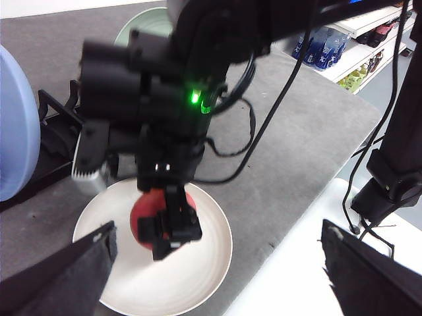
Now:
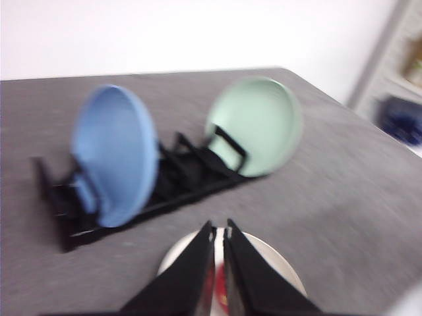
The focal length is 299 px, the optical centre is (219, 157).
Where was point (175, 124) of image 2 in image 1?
[68, 73]
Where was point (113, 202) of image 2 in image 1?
[1, 172]
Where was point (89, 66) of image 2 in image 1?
out of view
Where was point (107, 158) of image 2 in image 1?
out of view
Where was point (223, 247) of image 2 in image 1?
moved
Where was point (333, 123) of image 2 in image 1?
hidden
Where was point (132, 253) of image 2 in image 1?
[38, 222]
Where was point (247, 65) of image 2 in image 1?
out of view
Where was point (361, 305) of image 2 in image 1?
[279, 219]
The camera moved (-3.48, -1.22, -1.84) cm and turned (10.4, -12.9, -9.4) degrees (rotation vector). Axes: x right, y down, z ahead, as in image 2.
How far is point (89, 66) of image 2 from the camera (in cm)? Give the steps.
Match in image 1: out of view, so can't triangulate
Depth ≈ 78.2 cm
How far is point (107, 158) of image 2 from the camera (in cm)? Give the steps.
Match in image 1: out of view, so can't triangulate
Depth ≈ 47.3 cm
